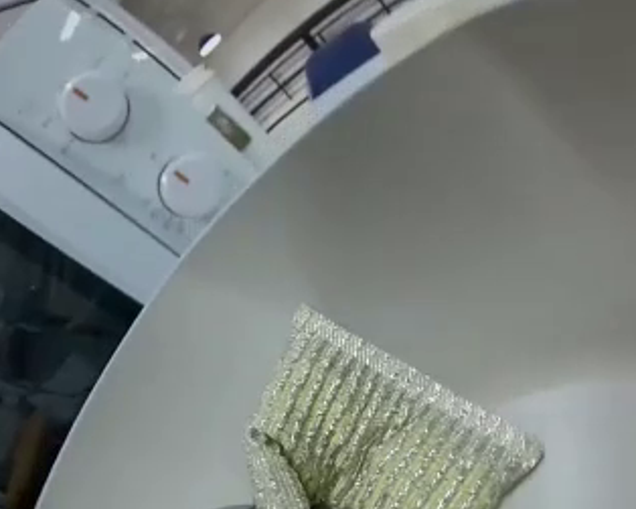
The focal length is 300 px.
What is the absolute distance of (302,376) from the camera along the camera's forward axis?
106mm

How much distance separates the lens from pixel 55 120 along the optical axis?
0.480 ft

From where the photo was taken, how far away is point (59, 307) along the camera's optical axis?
16.7 cm

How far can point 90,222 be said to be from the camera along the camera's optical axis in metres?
0.168

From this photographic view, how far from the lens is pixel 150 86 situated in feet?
0.568

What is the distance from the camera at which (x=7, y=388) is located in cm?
14.7

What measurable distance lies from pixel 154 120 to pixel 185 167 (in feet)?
0.115

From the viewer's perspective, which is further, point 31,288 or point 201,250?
point 31,288

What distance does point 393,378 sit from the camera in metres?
0.110

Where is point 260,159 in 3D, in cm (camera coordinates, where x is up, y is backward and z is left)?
(15.3, -49.7, 8.9)

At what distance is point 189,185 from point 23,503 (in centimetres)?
31.9

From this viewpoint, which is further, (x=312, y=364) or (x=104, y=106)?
(x=104, y=106)

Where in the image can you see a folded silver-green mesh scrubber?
(395, 432)

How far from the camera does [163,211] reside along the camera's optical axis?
19.1cm

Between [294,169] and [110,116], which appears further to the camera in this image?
[110,116]

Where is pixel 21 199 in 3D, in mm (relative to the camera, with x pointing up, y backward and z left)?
(46, -142, 172)

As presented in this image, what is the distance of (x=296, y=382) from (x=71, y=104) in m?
0.191

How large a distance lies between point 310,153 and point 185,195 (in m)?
0.124
